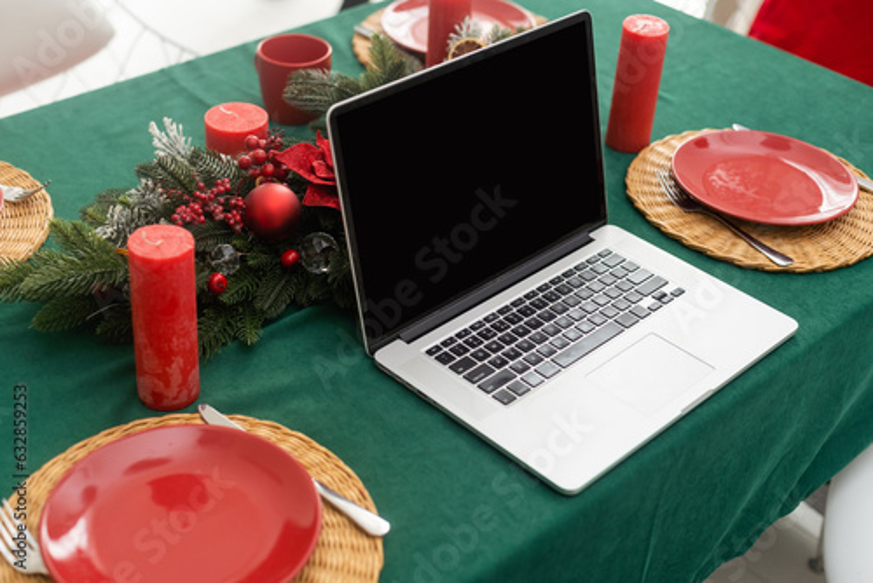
How wide is the short red candle at x=164, y=316 from the gripper's point of view? I need it in metres. Digits only.
0.05
longest dimension the red ceramic plate at x=765, y=177
I need it in metres. Digits only.
0.21
the silver cutlery at x=322, y=489 vs the red ceramic plate at x=765, y=177, which is further away
red ceramic plate
What distance separates the short red candle at x=164, y=316 from the silver cutlery at x=322, y=489? I need it in metres. Digits only.
0.20
